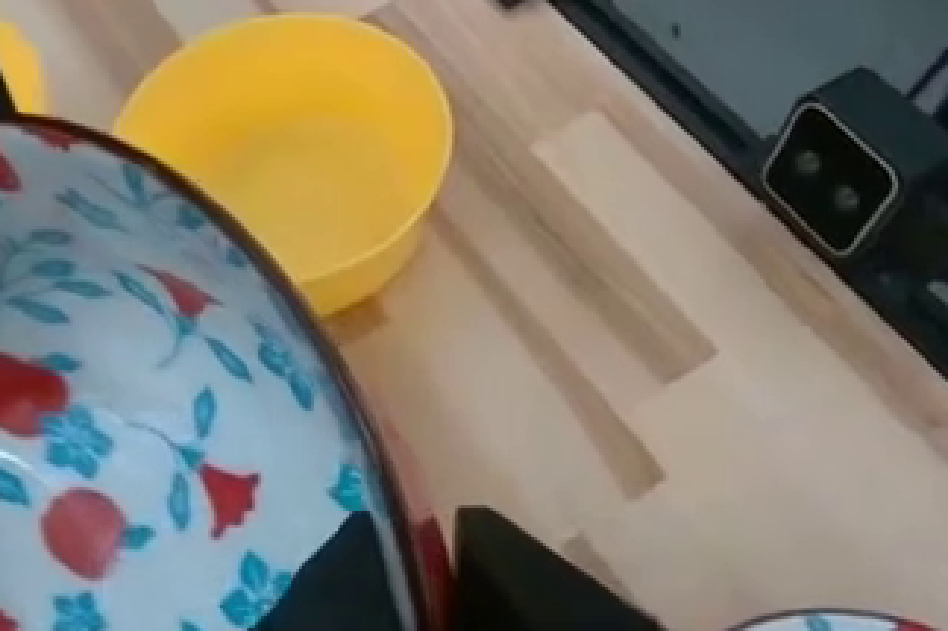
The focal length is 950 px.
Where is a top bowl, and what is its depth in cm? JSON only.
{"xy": [294, 107], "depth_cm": 37.4}
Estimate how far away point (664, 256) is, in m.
0.345
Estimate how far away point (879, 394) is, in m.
0.313
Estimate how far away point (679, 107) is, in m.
0.376
